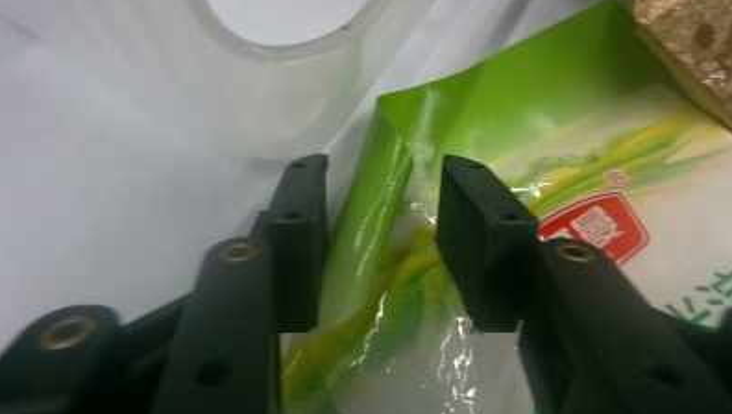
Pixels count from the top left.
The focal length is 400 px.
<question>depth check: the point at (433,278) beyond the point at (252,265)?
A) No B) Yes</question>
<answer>B</answer>
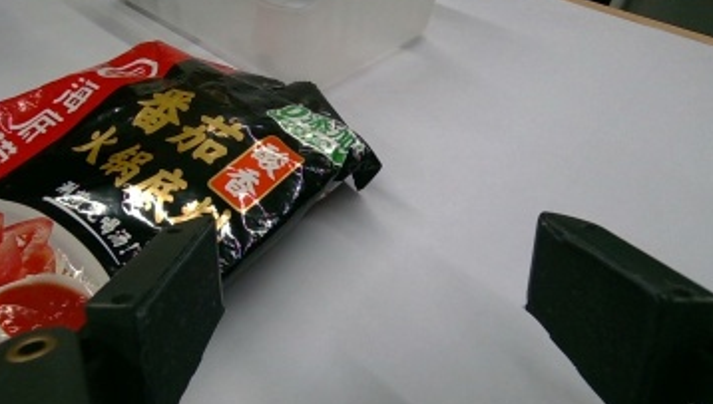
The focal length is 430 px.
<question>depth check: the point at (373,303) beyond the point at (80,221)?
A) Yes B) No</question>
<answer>A</answer>
